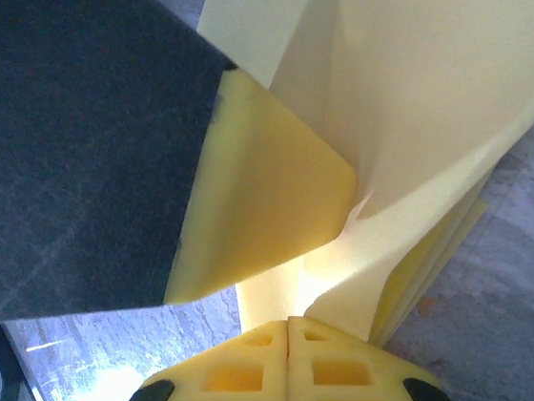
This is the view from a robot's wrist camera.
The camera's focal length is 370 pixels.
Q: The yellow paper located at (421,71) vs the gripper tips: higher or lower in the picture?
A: higher
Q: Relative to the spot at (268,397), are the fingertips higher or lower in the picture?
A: higher
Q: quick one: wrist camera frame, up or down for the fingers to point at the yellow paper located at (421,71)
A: up
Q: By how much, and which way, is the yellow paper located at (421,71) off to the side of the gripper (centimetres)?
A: right: 2.6
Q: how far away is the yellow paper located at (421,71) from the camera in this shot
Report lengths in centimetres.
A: 7.4
